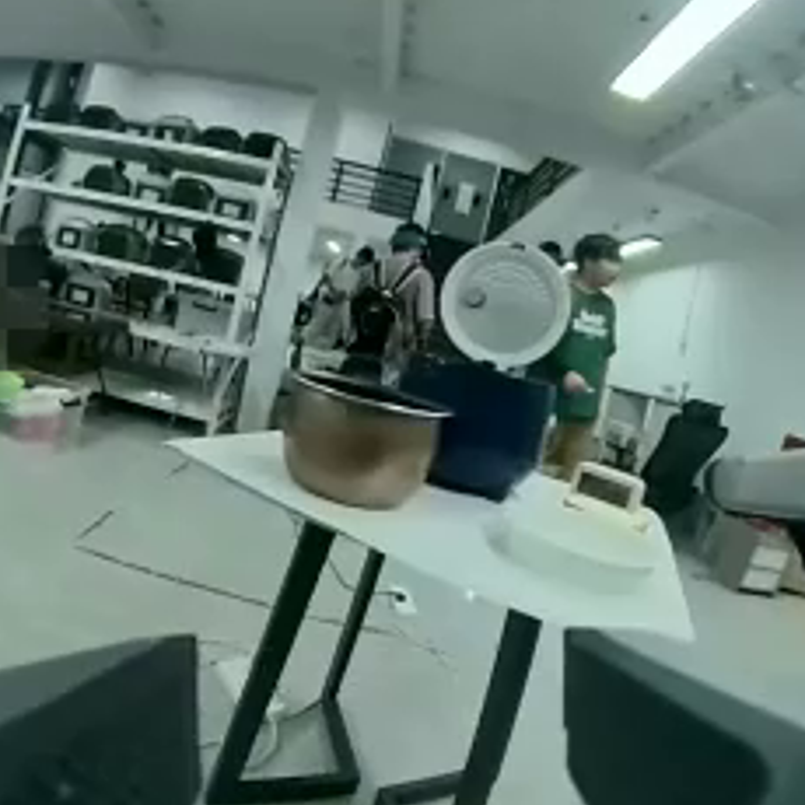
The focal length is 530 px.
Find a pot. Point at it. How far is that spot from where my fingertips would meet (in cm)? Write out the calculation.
Where the fingertips would meet: pixel (421, 623), depth ≈ 11.0 cm
Pot: pixel (355, 442), depth ≈ 60.6 cm
Ahead = object depth - fingertip depth = 60.6 - 11.0 = 49.6 cm
Right of the fingertips ≈ -4.3 cm
Down from the fingertips ≈ 1.9 cm
Straight-line distance = √(ahead² + right² + down²) = √(49.6² + (-4.3)² + 1.9²) = 49.8 cm
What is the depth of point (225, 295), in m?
3.23
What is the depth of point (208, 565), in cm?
183.5
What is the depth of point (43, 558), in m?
1.53
